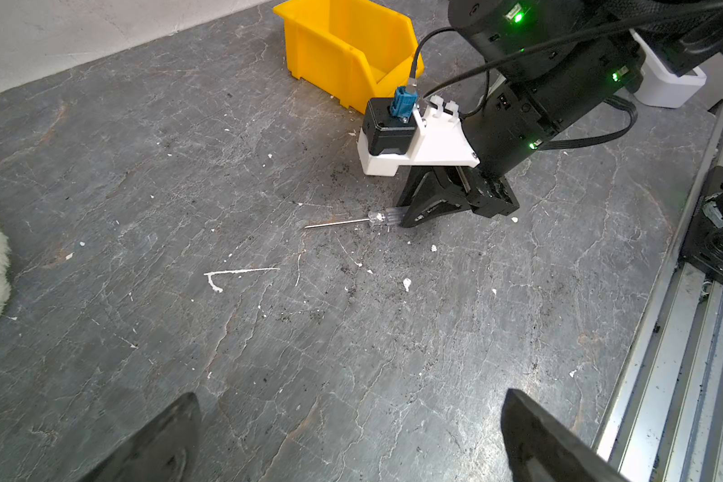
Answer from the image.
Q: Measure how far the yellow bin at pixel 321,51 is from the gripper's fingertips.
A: 415 millimeters
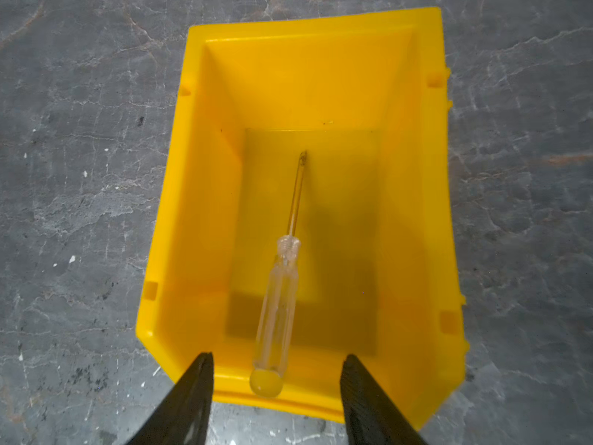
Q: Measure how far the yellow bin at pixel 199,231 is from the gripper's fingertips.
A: 75 millimeters
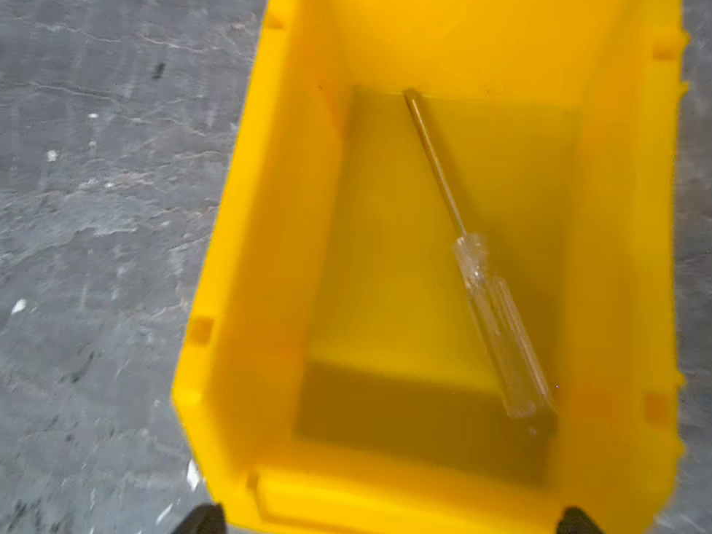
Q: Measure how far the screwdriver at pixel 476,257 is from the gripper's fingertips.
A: 120 millimeters
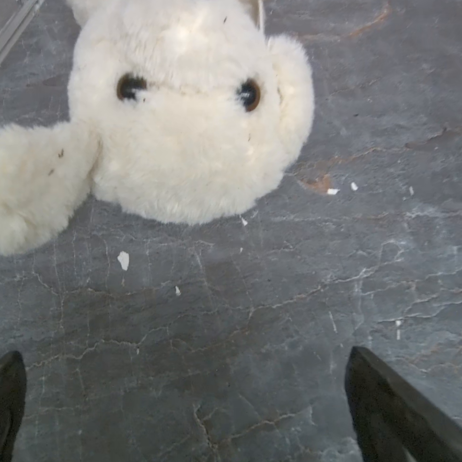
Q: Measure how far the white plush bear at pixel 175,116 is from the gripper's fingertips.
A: 93 millimeters
